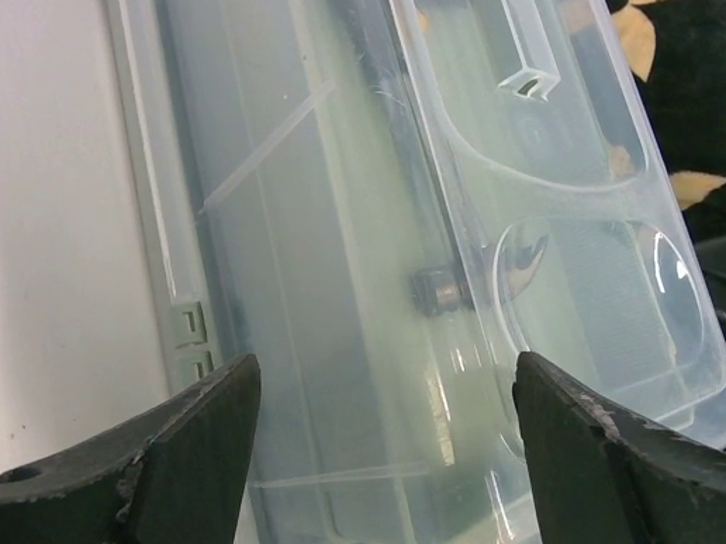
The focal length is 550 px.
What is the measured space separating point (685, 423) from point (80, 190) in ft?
1.05

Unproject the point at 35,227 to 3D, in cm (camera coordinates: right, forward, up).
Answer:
(-16.7, 29.0, 2.3)

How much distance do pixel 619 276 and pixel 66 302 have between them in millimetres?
266

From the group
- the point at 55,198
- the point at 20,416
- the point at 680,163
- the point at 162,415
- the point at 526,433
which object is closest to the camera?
the point at 162,415

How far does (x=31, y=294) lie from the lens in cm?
27.9

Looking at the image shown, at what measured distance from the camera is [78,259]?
0.30 m

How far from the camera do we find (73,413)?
27.1 centimetres

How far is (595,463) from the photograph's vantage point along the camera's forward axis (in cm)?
8.7

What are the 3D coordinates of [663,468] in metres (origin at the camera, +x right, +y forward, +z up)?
(0.040, 0.070, -0.026)

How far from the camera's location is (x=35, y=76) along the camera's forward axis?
1.038 feet

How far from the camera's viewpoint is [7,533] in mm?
52

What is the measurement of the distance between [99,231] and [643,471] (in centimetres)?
30.2

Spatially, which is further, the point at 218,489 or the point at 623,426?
the point at 218,489

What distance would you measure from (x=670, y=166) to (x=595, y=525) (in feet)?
1.63

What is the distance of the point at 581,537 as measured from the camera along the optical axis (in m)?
0.09

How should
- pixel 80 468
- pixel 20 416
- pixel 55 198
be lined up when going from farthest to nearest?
pixel 55 198, pixel 20 416, pixel 80 468

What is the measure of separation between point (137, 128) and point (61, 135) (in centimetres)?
3.9

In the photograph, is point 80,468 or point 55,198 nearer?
point 80,468

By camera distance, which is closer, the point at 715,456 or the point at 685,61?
the point at 715,456

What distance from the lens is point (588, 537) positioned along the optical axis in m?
0.09

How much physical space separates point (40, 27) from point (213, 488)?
1.063 ft

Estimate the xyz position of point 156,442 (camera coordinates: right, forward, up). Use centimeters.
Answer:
(-3.3, 8.8, -2.7)

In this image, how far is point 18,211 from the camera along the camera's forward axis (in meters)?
0.29
